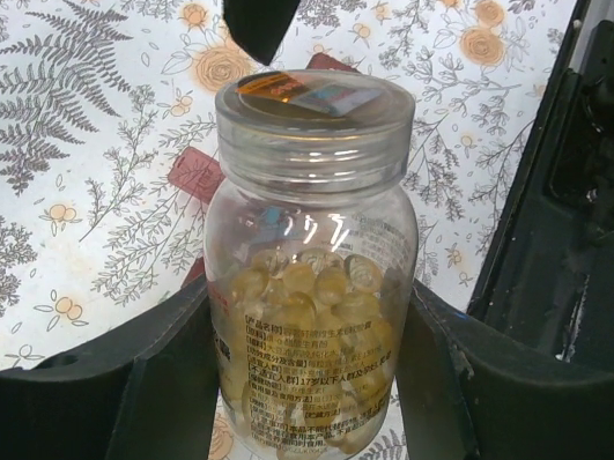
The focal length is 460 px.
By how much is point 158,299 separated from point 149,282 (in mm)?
13

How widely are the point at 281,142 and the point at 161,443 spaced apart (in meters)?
0.058

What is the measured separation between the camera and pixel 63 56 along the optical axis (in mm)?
325

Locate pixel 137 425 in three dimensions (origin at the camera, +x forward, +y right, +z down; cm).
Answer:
(7.2, -2.7, 3.1)

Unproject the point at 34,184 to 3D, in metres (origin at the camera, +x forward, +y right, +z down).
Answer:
(0.294, -0.177, -0.030)

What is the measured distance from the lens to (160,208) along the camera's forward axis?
301 mm

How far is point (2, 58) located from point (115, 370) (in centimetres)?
34.4

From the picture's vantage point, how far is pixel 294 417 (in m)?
0.106

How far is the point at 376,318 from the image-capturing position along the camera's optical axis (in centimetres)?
9.9

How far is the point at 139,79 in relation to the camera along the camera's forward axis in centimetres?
32.8

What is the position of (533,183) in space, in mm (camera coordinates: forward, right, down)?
(347, 176, -36)

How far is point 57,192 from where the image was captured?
11.61 inches

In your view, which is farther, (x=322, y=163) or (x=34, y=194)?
(x=34, y=194)

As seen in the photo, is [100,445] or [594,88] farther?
[594,88]

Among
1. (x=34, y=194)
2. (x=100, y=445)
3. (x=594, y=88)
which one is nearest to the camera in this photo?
(x=100, y=445)

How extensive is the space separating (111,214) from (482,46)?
32.6cm

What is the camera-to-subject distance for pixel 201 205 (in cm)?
30.5

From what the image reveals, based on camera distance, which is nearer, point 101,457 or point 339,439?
point 101,457

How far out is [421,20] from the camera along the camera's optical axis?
381 millimetres

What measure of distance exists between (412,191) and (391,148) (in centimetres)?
25.5

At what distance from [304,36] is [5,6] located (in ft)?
0.731

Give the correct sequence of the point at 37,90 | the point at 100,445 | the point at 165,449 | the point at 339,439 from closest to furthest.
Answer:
1. the point at 100,445
2. the point at 165,449
3. the point at 339,439
4. the point at 37,90

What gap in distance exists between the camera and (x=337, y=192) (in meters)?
0.082
